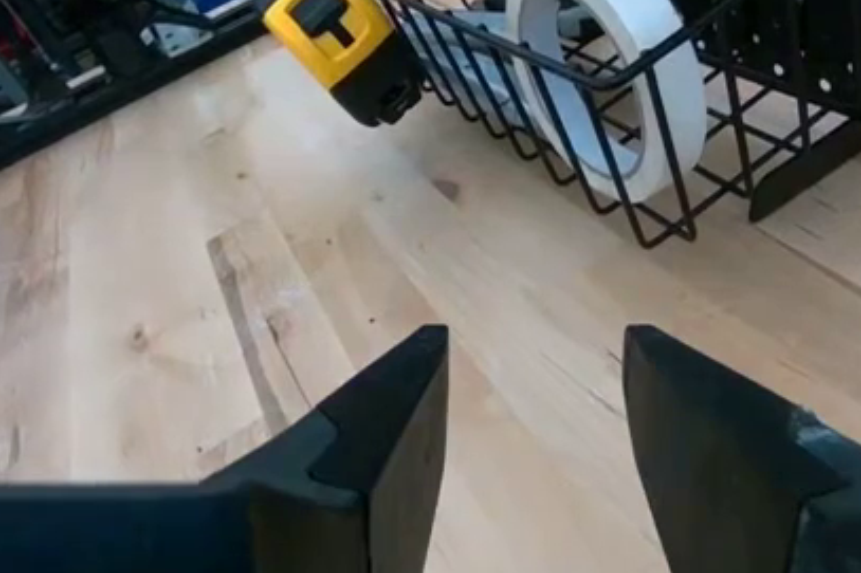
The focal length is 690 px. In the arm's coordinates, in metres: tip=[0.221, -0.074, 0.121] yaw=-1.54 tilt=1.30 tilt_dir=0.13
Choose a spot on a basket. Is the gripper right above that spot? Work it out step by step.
Basket: at (815, 5)
Going straight down, the gripper lands: below the picture
Error right in the picture ≈ 0.107 m
Error up in the picture ≈ 0.175 m
Picture right, in the arm's axes = (cos(yaw), sin(yaw)) = (cos(-1.54), sin(-1.54)) = (0.031, -1.000)
Picture up, in the arm's axes = (-sin(yaw), cos(yaw)) = (1.000, 0.031)
Move = error right × picture right + error up × picture up = 0.107 × (0.031, -1.000) + 0.175 × (1.000, 0.031) = (0.178, -0.102) m
Target = tip + move = (0.221, -0.074) + (0.178, -0.102) = (0.399, -0.176) m
Length of the move = √(0.178² + (-0.102)²) = 0.205 m
Lined up (within 0.02 m)? 0.205 ≥ 0.02, so no
